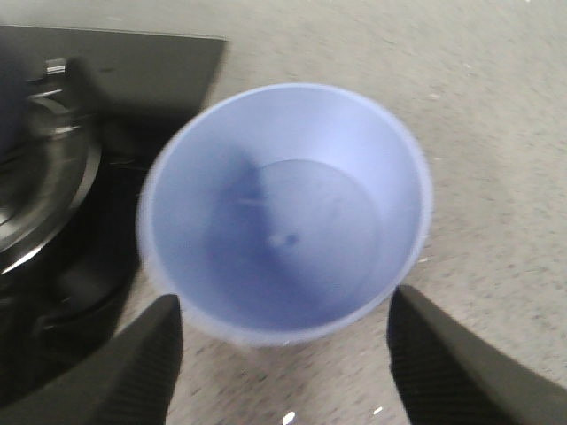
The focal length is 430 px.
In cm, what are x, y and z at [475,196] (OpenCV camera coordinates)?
(12.6, -0.5, 29.1)

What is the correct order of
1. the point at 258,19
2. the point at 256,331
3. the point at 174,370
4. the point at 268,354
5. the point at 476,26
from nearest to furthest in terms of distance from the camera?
the point at 174,370
the point at 256,331
the point at 268,354
the point at 476,26
the point at 258,19

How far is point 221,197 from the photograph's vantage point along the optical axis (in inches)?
11.09

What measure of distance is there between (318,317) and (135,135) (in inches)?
8.23

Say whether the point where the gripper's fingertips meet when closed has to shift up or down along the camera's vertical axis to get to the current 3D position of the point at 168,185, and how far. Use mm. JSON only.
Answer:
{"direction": "up", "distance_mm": 42}

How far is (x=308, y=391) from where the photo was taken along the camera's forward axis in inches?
9.68

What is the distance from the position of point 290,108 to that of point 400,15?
0.19 m

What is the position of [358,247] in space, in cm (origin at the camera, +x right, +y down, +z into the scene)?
(4.3, 2.7, 26.2)

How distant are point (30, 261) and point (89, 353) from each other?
0.08m

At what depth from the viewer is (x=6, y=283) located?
0.29m

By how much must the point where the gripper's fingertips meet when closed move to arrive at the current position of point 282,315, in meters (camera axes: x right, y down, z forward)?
(-0.003, 0.032, 0.131)

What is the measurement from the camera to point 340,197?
274 mm

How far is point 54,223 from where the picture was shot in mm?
304

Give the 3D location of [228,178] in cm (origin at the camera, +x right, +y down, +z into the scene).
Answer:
(-3.8, -1.6, 28.0)

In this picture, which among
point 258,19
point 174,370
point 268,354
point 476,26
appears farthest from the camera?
point 258,19

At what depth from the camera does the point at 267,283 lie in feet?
0.88

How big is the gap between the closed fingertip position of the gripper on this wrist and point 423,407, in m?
0.04

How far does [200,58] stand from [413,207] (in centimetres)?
24.8

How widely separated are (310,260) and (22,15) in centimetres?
40.5

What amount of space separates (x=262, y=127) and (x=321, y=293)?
108 millimetres

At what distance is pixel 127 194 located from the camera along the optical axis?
32.0cm

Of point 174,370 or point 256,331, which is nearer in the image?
point 174,370

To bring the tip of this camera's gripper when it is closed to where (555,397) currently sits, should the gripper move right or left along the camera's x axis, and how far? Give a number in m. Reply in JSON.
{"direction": "right", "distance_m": 0.039}

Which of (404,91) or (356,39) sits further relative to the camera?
(356,39)

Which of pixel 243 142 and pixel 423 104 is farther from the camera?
pixel 423 104

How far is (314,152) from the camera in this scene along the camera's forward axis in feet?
0.90

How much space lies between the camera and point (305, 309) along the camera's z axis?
0.25 m
